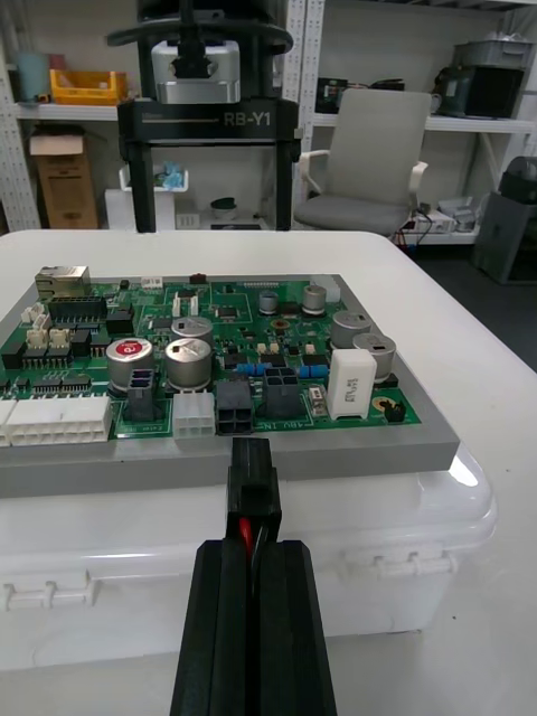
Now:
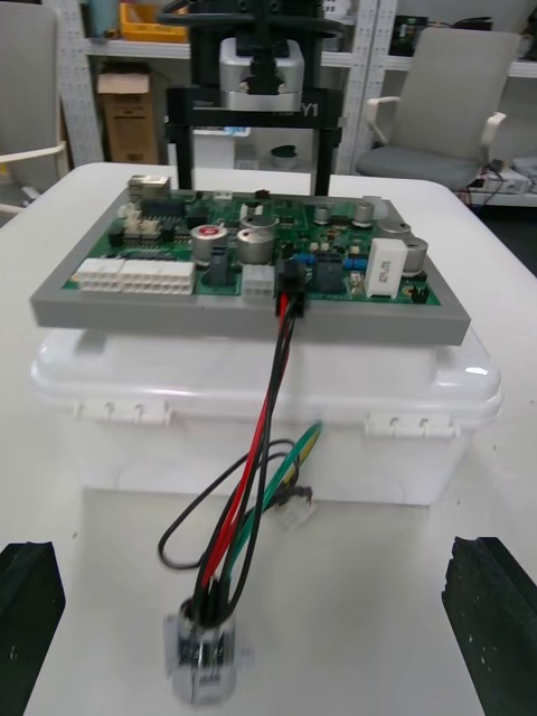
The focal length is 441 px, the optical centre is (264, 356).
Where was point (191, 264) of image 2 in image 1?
[106, 400]
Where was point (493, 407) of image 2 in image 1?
[490, 527]
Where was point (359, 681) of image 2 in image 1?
out of view
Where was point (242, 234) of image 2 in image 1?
[171, 349]
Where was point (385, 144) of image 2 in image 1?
[320, 194]
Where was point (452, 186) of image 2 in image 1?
[387, 230]
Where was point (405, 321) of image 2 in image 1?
[382, 451]
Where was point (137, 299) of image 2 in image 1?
[32, 456]
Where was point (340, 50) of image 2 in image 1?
hidden
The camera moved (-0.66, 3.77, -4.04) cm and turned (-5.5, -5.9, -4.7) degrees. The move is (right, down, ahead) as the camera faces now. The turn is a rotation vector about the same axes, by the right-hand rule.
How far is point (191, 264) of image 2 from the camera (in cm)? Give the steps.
Match in image 1: (106, 400)
Lens distortion: small
Without the rotation = (106, 400) rotated by (5.5, 5.9, 4.7) degrees = (155, 346)
Shift in y = 346 - 264 = 82 px
Pixels from centre = 346 - 356 = -10 px
Depth = (focal length * move down - pixels from centre * move ahead) / shift = (441 * 3.77 - (-10) * (-4.04)) / 82 = (1662.57 - 40.4) / 82 = 1622.17 / 82 = 19.8 cm
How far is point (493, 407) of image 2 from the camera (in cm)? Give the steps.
Match in image 1: (490, 527)
Lens distortion: small
Without the rotation = (490, 527) rotated by (5.5, 5.9, 4.7) degrees = (528, 508)
Shift in y = 508 - 407 = 101 px
Pixels from centre = 508 - 356 = 152 px
Depth = (focal length * move down - pixels from centre * move ahead) / shift = (441 * 3.77 - 152 * (-4.04)) / 101 = (1662.57 - (-614.08)) / 101 = 2276.65 / 101 = 22.5 cm
